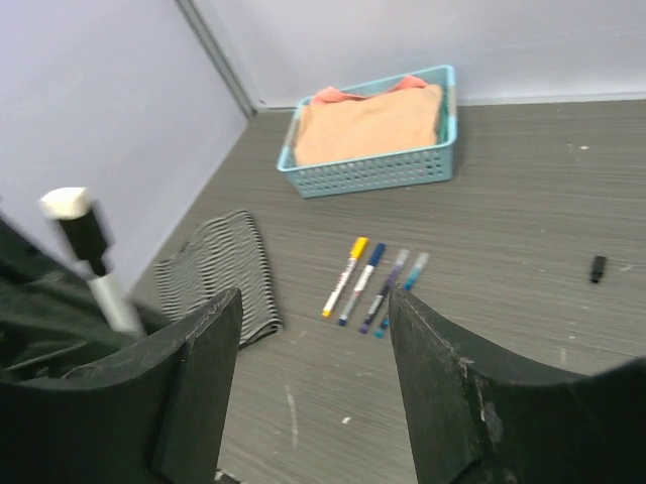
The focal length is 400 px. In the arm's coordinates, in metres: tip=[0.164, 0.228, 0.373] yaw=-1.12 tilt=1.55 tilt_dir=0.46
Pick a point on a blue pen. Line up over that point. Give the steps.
Blue pen: pixel (422, 257)
Going straight down, the gripper lands at: (438, 465)
Offset right in the picture: about 0.027 m, after correcting for the viewing angle (in raw pixels, the point is left of the landing spot)
Offset up in the picture: about 0.263 m
Picture right, in the arm's axes = (cos(yaw), sin(yaw)) = (cos(-1.12), sin(-1.12)) = (0.436, -0.900)
Picture up, in the arm's axes = (-sin(yaw), cos(yaw)) = (0.900, 0.436)
Move = offset right * picture right + offset up * picture up = 0.027 * (0.436, -0.900) + 0.263 * (0.900, 0.436) = (0.248, 0.090) m
Target = tip + move = (0.164, 0.228) + (0.248, 0.090) = (0.412, 0.318) m
Distance to move = sqrt(0.248^2 + 0.090^2) = 0.264 m
Lined up already (within 0.02 m)? 0.264 >= 0.02, so no
